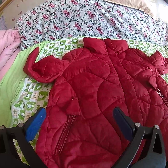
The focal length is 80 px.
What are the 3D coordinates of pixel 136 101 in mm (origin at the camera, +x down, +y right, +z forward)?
(49, 156, 197)

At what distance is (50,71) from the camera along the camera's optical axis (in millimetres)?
291

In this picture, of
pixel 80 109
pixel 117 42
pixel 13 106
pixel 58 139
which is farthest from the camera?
pixel 117 42

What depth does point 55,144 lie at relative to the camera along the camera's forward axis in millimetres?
137

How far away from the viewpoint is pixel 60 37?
18.76 inches

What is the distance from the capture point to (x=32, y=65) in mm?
328

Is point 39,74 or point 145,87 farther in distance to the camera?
point 39,74

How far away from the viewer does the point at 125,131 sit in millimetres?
66

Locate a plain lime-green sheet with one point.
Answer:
[4, 93]

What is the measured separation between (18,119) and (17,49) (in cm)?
64.2

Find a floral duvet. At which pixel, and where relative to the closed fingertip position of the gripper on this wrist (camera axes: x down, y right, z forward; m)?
[89, 20], offset (-0.426, 0.051, 0.250)

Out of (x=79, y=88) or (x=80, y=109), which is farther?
(x=79, y=88)

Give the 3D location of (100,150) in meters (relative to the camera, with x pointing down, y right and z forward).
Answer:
(0.150, 0.041, 0.133)

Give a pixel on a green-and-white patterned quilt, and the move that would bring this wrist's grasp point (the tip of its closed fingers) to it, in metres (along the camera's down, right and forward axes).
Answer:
[31, 95], offset (0.013, -0.207, 0.145)

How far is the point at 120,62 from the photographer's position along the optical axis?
31.6 cm

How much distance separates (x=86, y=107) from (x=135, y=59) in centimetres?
31.4

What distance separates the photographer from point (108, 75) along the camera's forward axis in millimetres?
260

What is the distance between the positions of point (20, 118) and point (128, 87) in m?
0.408

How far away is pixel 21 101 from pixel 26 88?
0.234ft

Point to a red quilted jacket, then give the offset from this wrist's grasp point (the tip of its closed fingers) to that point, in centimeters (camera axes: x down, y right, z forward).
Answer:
(102,93), offset (-0.9, 6.2, 9.3)

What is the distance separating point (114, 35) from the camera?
44.7 centimetres
